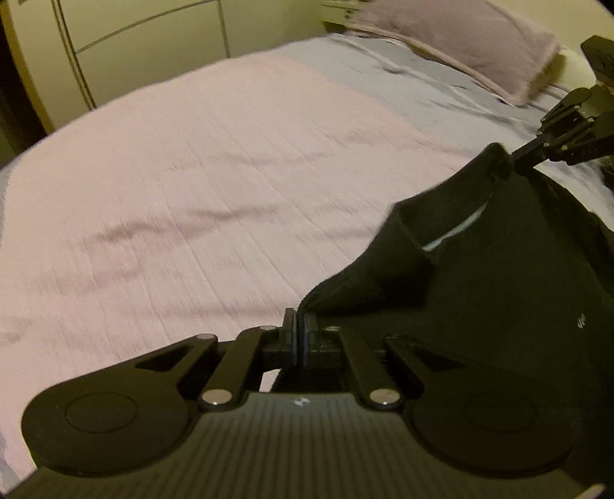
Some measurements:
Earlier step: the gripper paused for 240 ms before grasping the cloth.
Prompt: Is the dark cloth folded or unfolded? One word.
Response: Unfolded

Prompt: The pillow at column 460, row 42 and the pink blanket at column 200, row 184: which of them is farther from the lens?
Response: The pillow.

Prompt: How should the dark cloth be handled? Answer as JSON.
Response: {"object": "dark cloth", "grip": "pinch the edge", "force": "gentle", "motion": "slow, avoid overstretching"}

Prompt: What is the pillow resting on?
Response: The bed

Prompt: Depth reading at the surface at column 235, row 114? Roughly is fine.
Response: 472 mm.

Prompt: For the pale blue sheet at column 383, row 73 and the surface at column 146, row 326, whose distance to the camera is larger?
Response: The pale blue sheet at column 383, row 73.

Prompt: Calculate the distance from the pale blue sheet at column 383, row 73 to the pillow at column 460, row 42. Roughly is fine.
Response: 358 mm.

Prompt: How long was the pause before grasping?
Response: The gripper paused for 240 ms.

